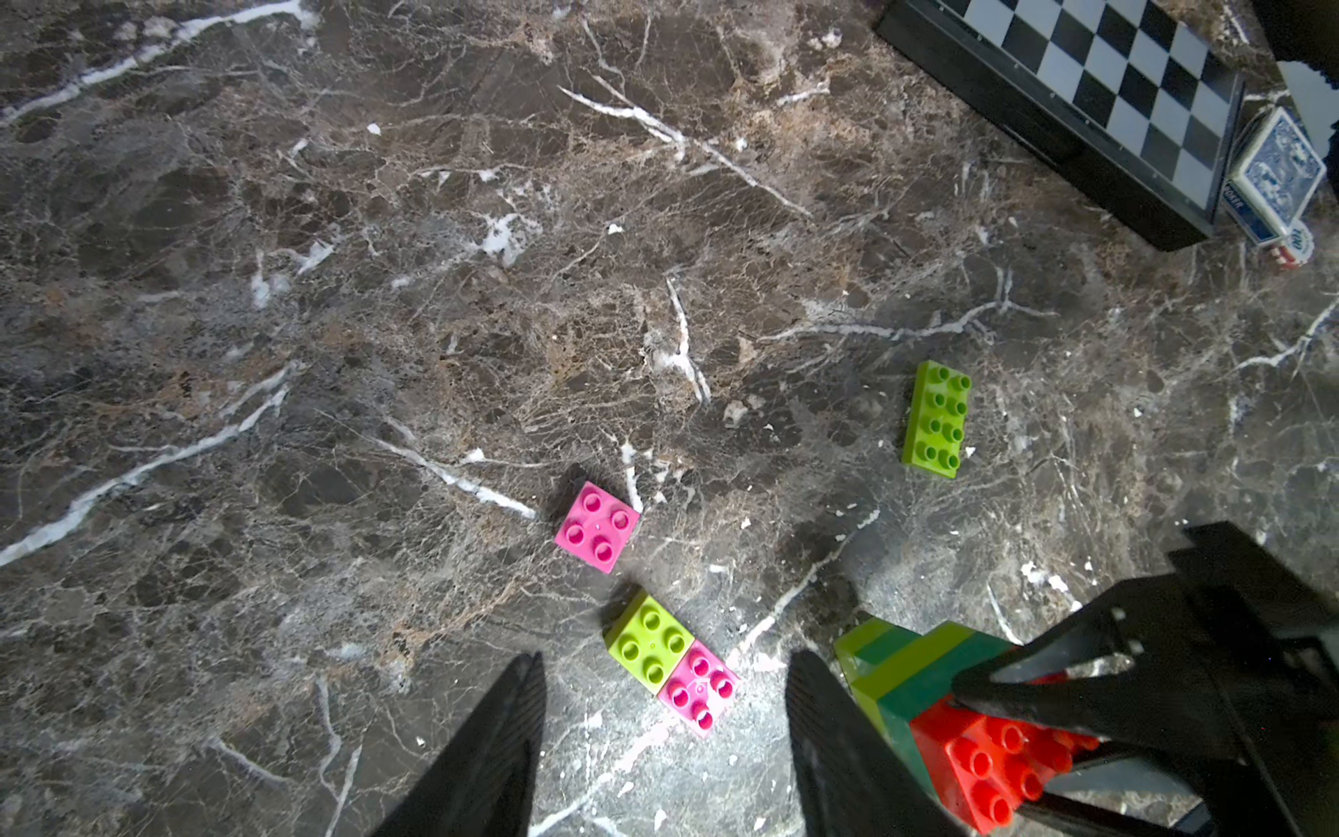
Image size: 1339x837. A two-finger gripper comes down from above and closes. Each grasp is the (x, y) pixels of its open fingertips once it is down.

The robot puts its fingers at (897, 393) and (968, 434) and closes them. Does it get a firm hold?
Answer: Yes

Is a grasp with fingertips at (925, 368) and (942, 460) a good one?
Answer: No

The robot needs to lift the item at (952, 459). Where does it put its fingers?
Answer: [[897, 405], [968, 434]]

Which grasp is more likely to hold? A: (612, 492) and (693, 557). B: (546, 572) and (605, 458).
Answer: B

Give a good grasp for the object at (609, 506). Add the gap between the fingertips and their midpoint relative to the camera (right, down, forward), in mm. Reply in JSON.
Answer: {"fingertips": [[551, 497], [639, 552]], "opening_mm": 53, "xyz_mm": [-32, 57, 244]}

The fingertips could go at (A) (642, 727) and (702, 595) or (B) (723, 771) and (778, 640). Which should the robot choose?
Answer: A

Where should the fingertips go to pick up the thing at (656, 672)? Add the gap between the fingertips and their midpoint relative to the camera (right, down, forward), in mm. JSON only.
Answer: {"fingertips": [[635, 703], [702, 611]], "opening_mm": 53, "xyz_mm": [6, 121, 243]}

